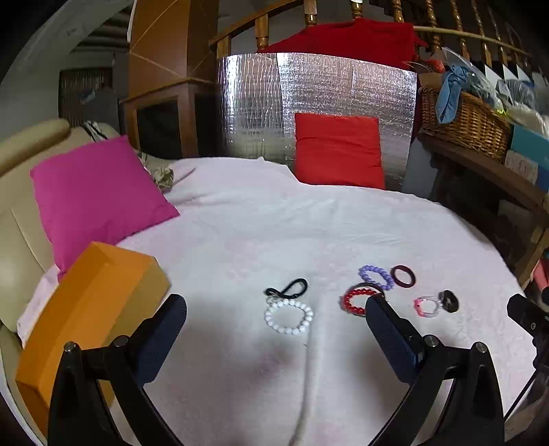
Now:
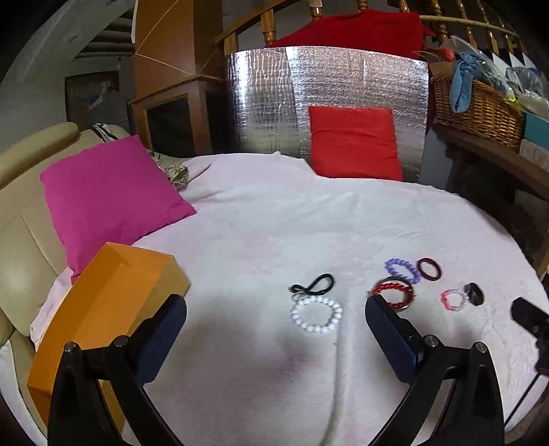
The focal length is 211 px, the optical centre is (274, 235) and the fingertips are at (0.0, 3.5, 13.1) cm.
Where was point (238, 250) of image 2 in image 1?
[219, 253]
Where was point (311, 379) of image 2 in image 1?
[282, 379]
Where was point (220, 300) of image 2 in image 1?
[200, 302]
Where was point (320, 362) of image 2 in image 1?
[291, 362]
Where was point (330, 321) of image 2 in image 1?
[302, 323]
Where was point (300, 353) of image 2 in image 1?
[272, 353]
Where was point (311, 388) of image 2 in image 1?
[283, 387]
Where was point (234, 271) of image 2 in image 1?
[214, 273]
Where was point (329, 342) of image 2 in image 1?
[300, 343]
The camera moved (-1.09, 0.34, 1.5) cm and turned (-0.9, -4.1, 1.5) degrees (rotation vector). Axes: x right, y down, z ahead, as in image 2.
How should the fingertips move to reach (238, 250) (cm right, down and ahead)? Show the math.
In image 1: (219, 253)
Lens distortion: small
Without the rotation = (219, 253) rotated by (0.9, 4.1, -1.5) degrees = (235, 251)
Parallax in x = 235 - 238 = -3 px, too small to triangulate
Estimated depth ≈ 38.4 cm
Right of the camera = (x - centre x) · depth / focal length = (238 - 274) · 38.4 / 211 = -6.6 cm
Down from the camera = (y - centre y) · depth / focal length = (250 - 235) · 38.4 / 211 = 2.7 cm
Offset = (right, down, depth) - fingertips = (-6.6, 2.7, 38.4) - (0.0, 3.5, 13.1) = (-6.6, -0.8, 25.3) cm
Between the fingers? no
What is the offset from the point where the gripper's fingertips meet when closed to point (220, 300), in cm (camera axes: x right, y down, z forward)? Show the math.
In image 1: (200, 302)
Lens distortion: small
Without the rotation = (200, 302) rotated by (0.9, 4.1, -1.5) degrees = (219, 299)
Parallax in x = 219 - 220 = -1 px, too small to triangulate
Estimated depth ≈ 28.7 cm
Right of the camera ≈ -7.7 cm
Down from the camera ≈ 9.4 cm
Offset = (right, down, depth) - fingertips = (-7.7, 9.4, 28.7) - (0.0, 3.5, 13.1) = (-7.7, 5.9, 15.6) cm
Between the fingers? no
